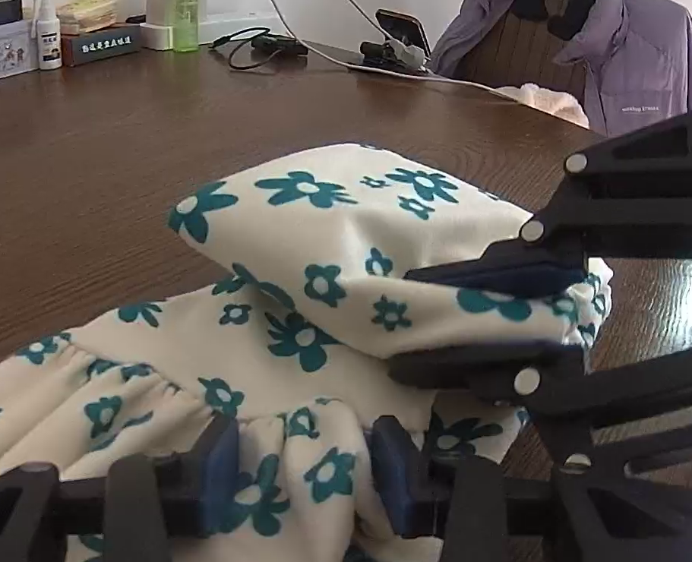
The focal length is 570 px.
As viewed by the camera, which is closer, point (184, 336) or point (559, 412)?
point (559, 412)

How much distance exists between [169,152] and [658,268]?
0.33 meters

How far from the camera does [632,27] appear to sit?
78.9 centimetres

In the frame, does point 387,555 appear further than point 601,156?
No

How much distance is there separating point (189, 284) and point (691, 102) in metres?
0.90

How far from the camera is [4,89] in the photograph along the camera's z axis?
1.619ft

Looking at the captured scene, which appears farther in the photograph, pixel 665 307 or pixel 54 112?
pixel 54 112

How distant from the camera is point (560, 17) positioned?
89.4 cm

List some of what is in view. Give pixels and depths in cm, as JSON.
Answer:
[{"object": "dark brown wooden tabletop", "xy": [4, 206], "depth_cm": 28.8}, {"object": "purple padded jacket", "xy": [605, 53], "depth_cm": 81.9}]

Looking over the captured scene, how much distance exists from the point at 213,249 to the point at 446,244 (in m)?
0.08

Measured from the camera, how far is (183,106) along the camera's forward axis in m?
0.45

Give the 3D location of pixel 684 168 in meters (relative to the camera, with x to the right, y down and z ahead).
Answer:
(0.099, -0.033, 0.141)

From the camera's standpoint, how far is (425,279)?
176mm

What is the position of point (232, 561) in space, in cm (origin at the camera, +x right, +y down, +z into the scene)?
(-2.7, 6.8, 12.3)

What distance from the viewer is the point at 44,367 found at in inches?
6.26

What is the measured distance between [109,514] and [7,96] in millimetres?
552

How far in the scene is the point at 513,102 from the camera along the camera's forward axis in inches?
23.20

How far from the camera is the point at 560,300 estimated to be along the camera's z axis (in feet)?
0.54
